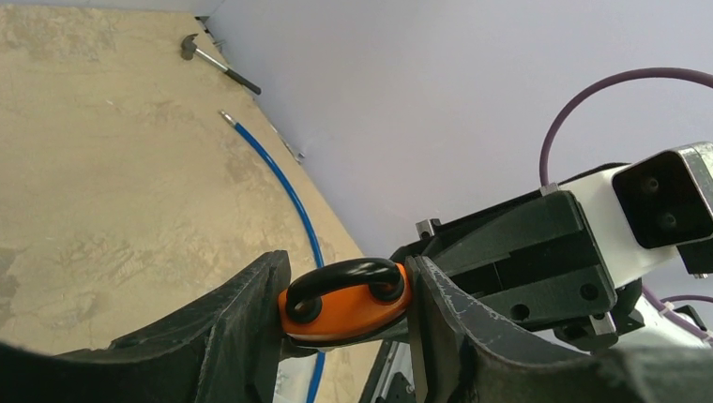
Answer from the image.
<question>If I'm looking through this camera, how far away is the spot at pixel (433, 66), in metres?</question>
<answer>0.711 metres</answer>
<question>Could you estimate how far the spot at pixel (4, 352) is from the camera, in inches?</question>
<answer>1.4 inches</answer>
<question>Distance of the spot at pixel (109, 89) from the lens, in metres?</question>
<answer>0.538 metres</answer>
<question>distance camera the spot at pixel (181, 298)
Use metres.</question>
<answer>0.485 metres</answer>
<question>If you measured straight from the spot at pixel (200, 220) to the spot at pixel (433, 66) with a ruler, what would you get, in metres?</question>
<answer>0.467 metres</answer>
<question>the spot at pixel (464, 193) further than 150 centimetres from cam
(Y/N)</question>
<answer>N</answer>
